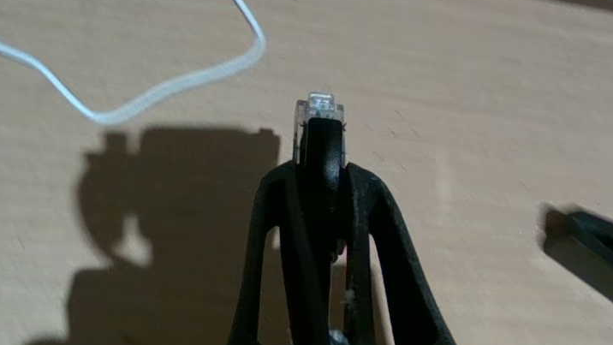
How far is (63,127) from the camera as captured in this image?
22.3cm

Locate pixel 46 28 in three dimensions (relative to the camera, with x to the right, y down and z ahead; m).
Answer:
(-0.112, -0.062, 0.236)

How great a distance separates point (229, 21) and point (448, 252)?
0.471ft

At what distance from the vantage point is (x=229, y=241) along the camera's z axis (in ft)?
0.717

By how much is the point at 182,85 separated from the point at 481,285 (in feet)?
0.515

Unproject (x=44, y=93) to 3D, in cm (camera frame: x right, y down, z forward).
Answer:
(-10.9, -3.3, 22.6)

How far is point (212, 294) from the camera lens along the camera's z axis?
210 mm

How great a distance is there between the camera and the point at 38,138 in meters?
0.219

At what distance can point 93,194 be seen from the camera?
0.216 metres

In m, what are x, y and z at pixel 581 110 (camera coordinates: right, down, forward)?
(0.136, -0.030, 0.288)

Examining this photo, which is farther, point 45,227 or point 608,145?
point 608,145

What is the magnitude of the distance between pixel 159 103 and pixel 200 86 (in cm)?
2.0

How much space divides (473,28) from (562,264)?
12.3 cm

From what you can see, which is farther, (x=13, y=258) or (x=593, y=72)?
(x=593, y=72)

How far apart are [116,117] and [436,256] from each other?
0.149 meters

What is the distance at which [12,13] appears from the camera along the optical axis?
0.235m

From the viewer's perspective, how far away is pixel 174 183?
0.223 metres

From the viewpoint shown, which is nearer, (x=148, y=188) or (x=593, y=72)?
(x=148, y=188)

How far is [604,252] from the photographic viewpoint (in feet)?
0.771

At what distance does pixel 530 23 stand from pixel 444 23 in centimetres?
4.8

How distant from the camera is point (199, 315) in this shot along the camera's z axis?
20.6cm
